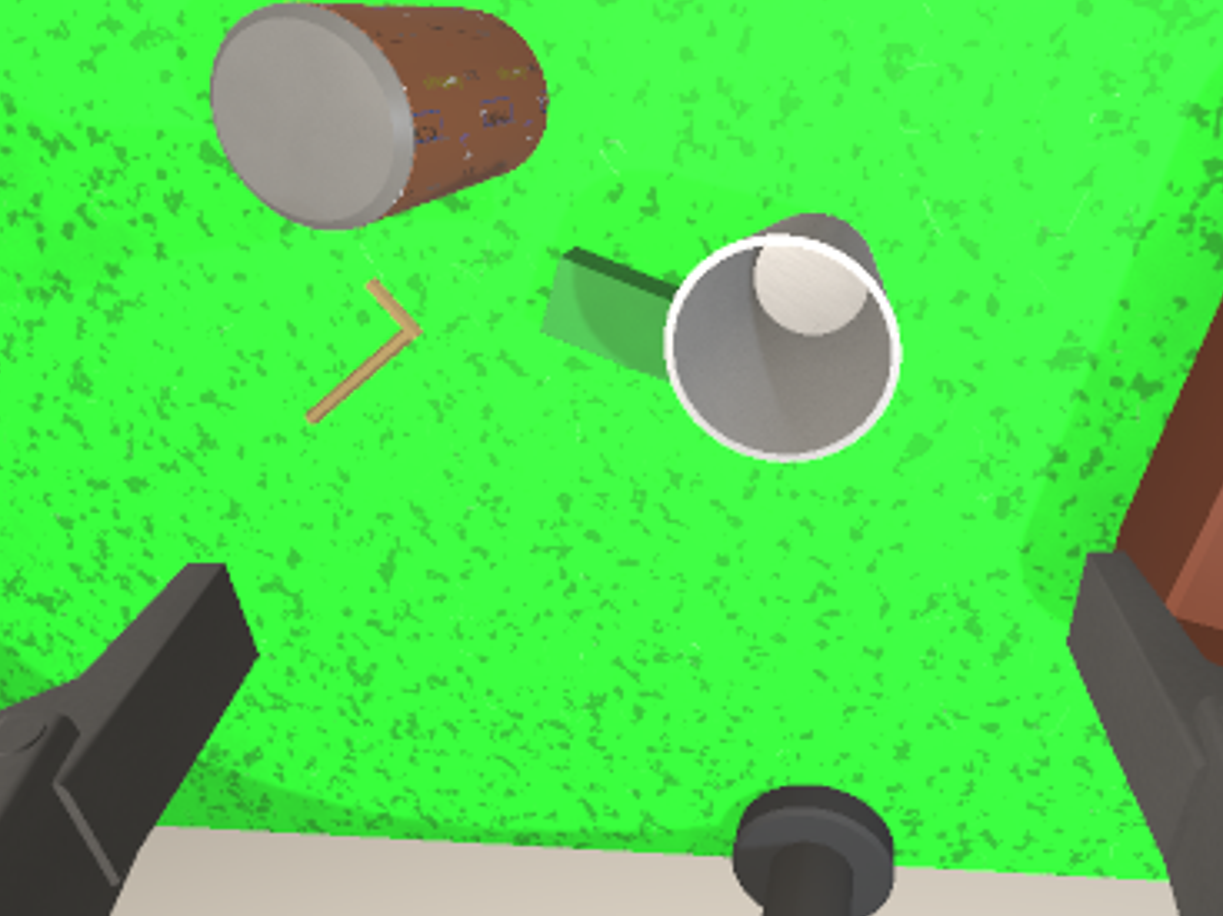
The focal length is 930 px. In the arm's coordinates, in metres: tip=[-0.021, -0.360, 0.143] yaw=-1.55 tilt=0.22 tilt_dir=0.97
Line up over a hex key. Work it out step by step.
Hex key: at (371, 361)
Spot straight below the gripper: (823, 239)
Gap right in the image ~ -0.218 m
Gap up in the image ~ -0.075 m
Image right, in the arm's axes = (cos(yaw), sin(yaw)) = (cos(-1.55), sin(-1.55)) = (0.021, -1.000)
Image up, in the arm's axes = (-sin(yaw), cos(yaw)) = (1.000, 0.021)
Move = gap right * image right + gap up * image up = -0.218 * (0.021, -1.000) + (-0.075) * (1.000, 0.021) = (-0.080, 0.216) m
Goal = tip + move = (-0.021, -0.360) + (-0.080, 0.216) = (-0.101, -0.144) m
Length of the move = sqrt((-0.080)**2 + 0.216**2) = 0.230 m
Lined up before the move (within 0.02 m)? 0.230 >= 0.02, so no
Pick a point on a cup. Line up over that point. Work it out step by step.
Cup: at (784, 341)
Spot straight below the gripper: (823, 239)
Gap right in the image ~ -0.019 m
Gap up in the image ~ -0.054 m
Image right, in the arm's axes = (cos(yaw), sin(yaw)) = (cos(-1.55), sin(-1.55)) = (0.021, -1.000)
Image up, in the arm's axes = (-sin(yaw), cos(yaw)) = (1.000, 0.021)
Move = gap right * image right + gap up * image up = -0.019 * (0.021, -1.000) + (-0.054) * (1.000, 0.021) = (-0.054, 0.018) m
Goal = tip + move = (-0.021, -0.360) + (-0.054, 0.018) = (-0.075, -0.342) m
Length of the move = sqrt((-0.054)**2 + 0.018**2) = 0.057 m
Lined up before the move (within 0.02 m)? 0.057 >= 0.02, so no
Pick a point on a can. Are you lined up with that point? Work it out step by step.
Can: at (371, 108)
Spot straight below the gripper: (823, 239)
Gap right in the image ~ -0.128 m
Gap up in the image ~ 0.048 m
Image right, in the arm's axes = (cos(yaw), sin(yaw)) = (cos(-1.55), sin(-1.55)) = (0.021, -1.000)
Image up, in the arm's axes = (-sin(yaw), cos(yaw)) = (1.000, 0.021)
Move = gap right * image right + gap up * image up = -0.128 * (0.021, -1.000) + 0.048 * (1.000, 0.021) = (0.045, 0.129) m
Goal = tip + move = (-0.021, -0.360) + (0.045, 0.129) = (0.024, -0.231) m
Length of the move = sqrt(0.045**2 + 0.129**2) = 0.137 m
Lined up (within 0.02 m)? 0.137 >= 0.02, so no
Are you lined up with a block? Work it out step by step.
Block: at (611, 311)
Spot straight below the gripper: (823, 239)
Gap right in the image ~ -0.093 m
Gap up in the image ~ -0.042 m
Image right, in the arm's axes = (cos(yaw), sin(yaw)) = (cos(-1.55), sin(-1.55)) = (0.021, -1.000)
Image up, in the arm's axes = (-sin(yaw), cos(yaw)) = (1.000, 0.021)
Move = gap right * image right + gap up * image up = -0.093 * (0.021, -1.000) + (-0.042) * (1.000, 0.021) = (-0.044, 0.092) m
Goal = tip + move = (-0.021, -0.360) + (-0.044, 0.092) = (-0.065, -0.268) m
Length of the move = sqrt((-0.044)**2 + 0.092**2) = 0.102 m
Lined up (within 0.02 m)? 0.102 >= 0.02, so no
